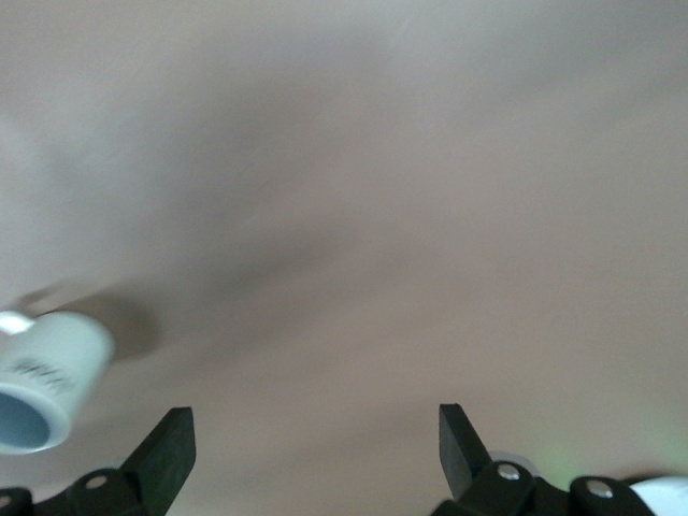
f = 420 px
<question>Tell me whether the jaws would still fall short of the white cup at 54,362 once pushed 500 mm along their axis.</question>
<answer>Nope</answer>
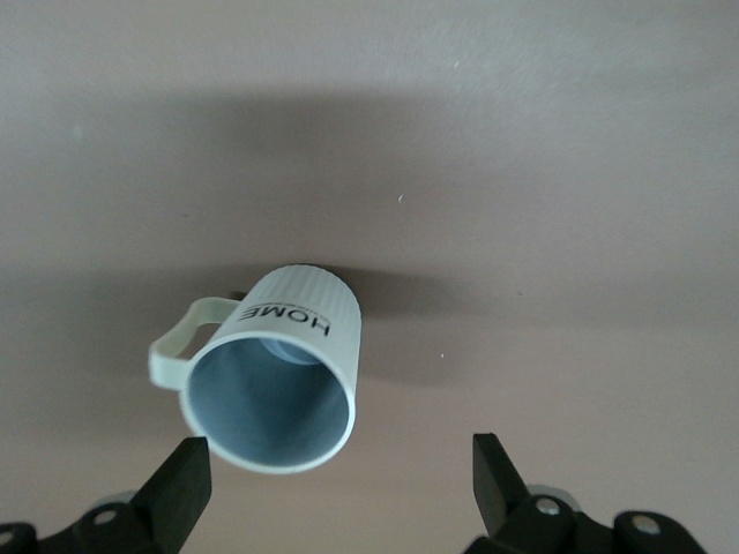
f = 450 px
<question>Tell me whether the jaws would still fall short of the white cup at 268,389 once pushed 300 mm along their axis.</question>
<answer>Nope</answer>
